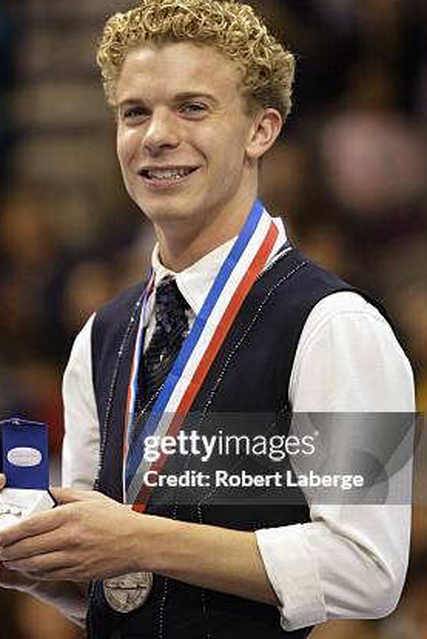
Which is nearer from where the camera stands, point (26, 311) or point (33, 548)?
point (33, 548)

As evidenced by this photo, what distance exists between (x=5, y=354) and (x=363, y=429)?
9.95 metres

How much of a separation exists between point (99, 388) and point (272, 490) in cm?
67

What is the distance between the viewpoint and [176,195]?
5.71m

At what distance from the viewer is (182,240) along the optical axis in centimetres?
587

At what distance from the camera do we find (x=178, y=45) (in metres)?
5.73

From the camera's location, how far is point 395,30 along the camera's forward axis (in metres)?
16.7

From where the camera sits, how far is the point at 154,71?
572 centimetres

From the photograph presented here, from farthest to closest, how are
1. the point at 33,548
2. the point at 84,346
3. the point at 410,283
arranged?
the point at 410,283
the point at 84,346
the point at 33,548

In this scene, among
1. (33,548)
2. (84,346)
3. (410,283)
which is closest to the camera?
(33,548)

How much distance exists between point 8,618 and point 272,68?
6563mm

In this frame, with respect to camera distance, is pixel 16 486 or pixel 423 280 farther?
pixel 423 280

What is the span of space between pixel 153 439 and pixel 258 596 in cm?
40

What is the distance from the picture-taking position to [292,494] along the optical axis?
5.51m

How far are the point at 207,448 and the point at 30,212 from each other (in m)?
10.9

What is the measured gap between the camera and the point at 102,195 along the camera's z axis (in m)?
16.8

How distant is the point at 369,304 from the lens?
5.55 metres

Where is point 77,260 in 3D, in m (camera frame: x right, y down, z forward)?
(-0.54, -0.24, 15.65)

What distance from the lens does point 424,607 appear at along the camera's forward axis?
35.7 feet

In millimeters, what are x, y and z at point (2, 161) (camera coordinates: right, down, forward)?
(-946, -708, 17524)

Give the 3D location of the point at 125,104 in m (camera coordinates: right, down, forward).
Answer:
(-0.13, -0.32, 5.83)

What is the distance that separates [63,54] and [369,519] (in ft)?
45.4
